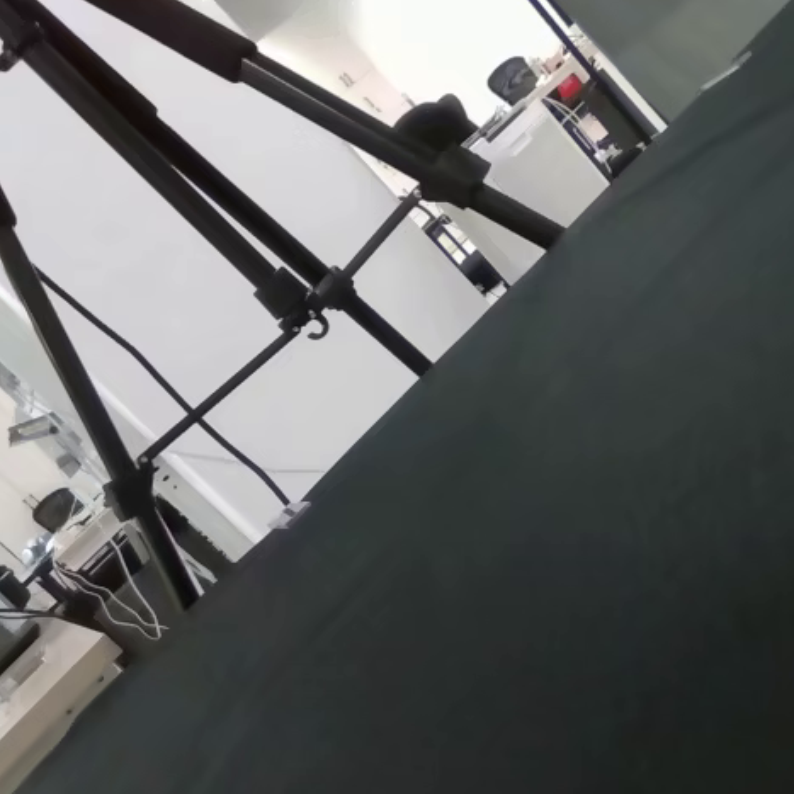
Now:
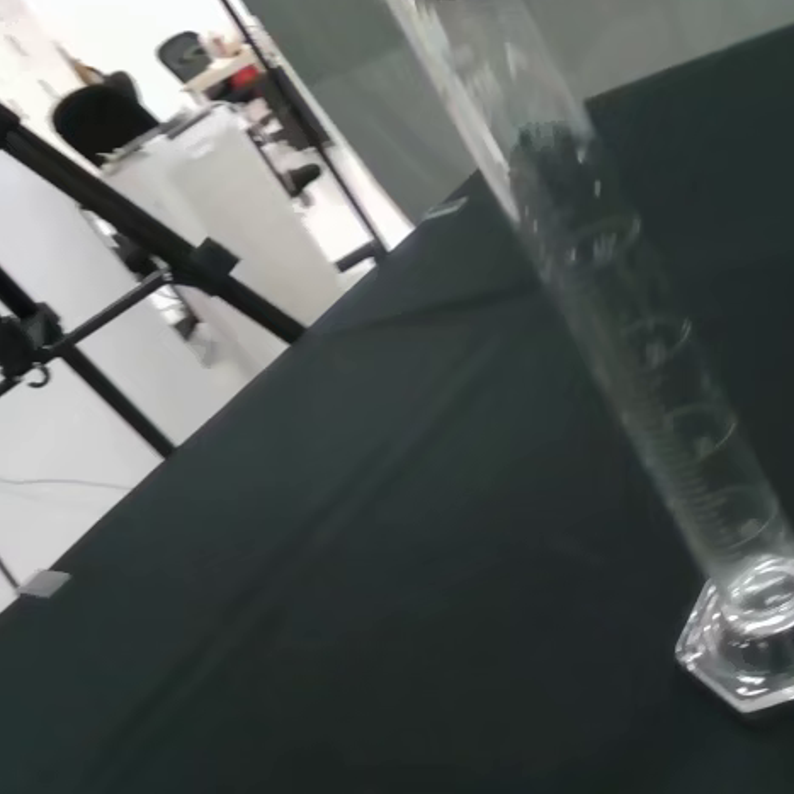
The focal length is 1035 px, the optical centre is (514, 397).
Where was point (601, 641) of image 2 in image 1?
out of view
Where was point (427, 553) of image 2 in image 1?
[651, 388]
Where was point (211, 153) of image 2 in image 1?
[529, 147]
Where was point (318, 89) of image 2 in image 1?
[626, 60]
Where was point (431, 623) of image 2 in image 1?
[642, 465]
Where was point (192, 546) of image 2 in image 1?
[417, 449]
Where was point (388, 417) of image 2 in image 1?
[631, 269]
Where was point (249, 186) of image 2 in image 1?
[567, 174]
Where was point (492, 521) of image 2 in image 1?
[739, 328]
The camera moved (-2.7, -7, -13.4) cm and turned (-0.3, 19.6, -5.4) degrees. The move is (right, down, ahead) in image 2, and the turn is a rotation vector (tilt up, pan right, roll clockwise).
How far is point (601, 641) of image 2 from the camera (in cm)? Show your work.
Same point in image 1: out of view, so can't triangulate
Depth by eye ≈ 33.3 cm
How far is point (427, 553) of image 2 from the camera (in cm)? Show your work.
Same point in image 1: (651, 388)
Lens distortion: small
Without the rotation = (651, 388) rotated by (0.3, -19.6, 5.4) degrees = (294, 378)
Parallax in y = 378 - 553 = -175 px
Pixels from centre = 378 - 397 = -19 px
Depth = (focal length · move down - pixels from centre · move ahead) / parallax = (1035 · (-7) - (-19) · (-13.4)) / (-175) = (-7245 - 254.6) / (-175) = -7499.6 / (-175) = 42.9 cm
